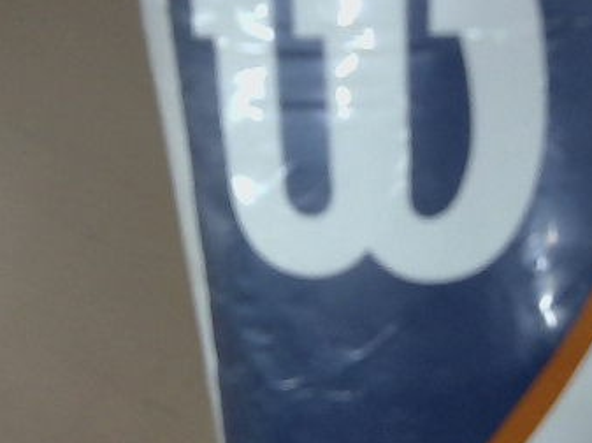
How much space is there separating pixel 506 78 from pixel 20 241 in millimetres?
212

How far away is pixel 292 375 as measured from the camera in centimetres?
10.0

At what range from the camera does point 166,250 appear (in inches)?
10.54

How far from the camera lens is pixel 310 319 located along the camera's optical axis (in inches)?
3.77

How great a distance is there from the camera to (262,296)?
99 mm

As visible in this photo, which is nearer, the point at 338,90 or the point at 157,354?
the point at 338,90

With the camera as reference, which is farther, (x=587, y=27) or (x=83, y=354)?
(x=83, y=354)

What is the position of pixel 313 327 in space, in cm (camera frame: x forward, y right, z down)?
(9.6, 0.2, 1.2)

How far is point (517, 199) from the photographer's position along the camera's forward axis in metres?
0.088

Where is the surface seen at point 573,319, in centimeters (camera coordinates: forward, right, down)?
(9.3, 3.2, 1.1)

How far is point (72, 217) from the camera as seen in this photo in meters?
0.265

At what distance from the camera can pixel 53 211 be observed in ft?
0.868

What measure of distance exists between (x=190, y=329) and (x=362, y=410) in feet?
0.595

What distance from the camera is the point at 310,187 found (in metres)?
0.090

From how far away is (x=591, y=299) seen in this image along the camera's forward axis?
0.304 ft

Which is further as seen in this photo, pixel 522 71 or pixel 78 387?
pixel 78 387

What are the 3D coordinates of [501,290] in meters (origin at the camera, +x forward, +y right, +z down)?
(0.090, 0.023, 0.008)
